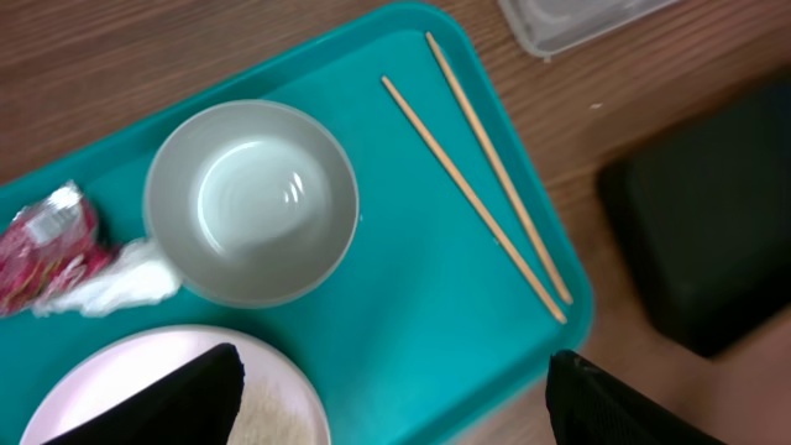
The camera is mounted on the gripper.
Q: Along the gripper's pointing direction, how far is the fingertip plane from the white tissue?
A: 12.5 centimeters
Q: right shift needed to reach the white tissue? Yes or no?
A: No
